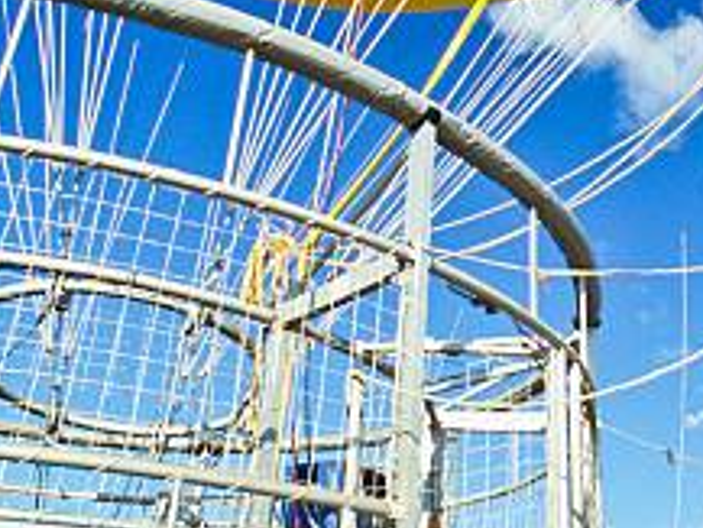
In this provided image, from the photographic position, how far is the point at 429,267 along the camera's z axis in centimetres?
415

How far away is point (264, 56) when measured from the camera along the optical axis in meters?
4.09

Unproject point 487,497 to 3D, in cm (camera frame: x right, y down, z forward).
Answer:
(71, 118, 538)

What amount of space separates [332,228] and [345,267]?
4.69 ft

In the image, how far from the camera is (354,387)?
634 centimetres

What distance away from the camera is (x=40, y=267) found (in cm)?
514

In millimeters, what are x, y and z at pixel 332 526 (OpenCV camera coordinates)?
(-80, 1730, 7248)

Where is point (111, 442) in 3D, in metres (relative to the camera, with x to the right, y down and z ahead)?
(-1.45, 1.11, 7.19)

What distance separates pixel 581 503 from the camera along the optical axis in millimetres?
5257

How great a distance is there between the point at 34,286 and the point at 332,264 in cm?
166

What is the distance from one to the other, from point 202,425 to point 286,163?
9.93 feet

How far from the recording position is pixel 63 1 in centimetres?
403

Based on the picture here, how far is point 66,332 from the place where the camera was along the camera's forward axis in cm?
526

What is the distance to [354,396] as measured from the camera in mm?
6340

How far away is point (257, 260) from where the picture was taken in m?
5.82

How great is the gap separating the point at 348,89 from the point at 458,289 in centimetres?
114
